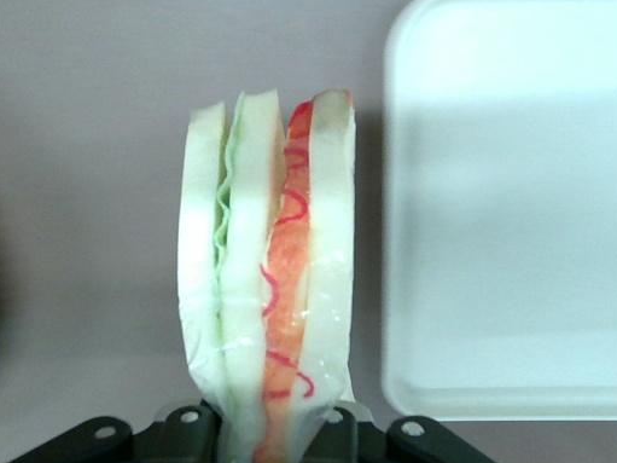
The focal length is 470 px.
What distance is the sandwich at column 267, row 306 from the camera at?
About 4.9 in
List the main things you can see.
wrapped sandwich, white tray, black gripper
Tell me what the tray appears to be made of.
smooth plastic
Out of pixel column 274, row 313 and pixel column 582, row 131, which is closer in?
Pixel column 274, row 313
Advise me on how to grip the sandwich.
gently, without squashing it
